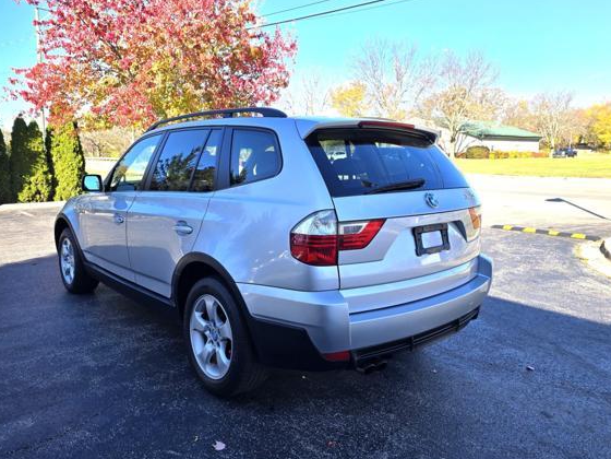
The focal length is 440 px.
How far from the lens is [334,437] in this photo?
8.60ft

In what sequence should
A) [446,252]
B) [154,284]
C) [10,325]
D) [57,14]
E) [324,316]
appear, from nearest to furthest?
1. [324,316]
2. [446,252]
3. [154,284]
4. [10,325]
5. [57,14]

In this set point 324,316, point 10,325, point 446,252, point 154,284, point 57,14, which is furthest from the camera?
point 57,14

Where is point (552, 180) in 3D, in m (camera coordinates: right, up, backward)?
(14.64, 2.88, -26.76)

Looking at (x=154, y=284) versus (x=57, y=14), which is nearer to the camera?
(x=154, y=284)

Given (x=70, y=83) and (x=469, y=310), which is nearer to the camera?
(x=469, y=310)

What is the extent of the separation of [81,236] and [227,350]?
269 cm

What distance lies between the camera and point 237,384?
278cm

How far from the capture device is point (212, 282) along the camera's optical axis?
2.86m

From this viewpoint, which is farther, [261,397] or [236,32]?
[236,32]

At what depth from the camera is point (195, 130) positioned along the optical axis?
3.43m

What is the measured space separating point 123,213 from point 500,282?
4749mm

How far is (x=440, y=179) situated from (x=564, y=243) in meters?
6.82

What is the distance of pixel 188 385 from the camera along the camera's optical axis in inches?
124

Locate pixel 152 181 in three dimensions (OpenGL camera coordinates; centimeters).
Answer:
(-129, 40, -368)

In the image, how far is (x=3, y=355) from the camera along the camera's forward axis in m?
3.57

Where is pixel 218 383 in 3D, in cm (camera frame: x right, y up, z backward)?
(-57, -101, -291)

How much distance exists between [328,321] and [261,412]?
0.97 meters

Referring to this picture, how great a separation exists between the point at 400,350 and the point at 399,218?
760 mm

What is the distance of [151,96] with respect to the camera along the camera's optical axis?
34.3 ft

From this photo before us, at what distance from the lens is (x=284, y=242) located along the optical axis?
7.89ft

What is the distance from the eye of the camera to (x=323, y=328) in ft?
7.59

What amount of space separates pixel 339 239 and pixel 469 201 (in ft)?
4.16
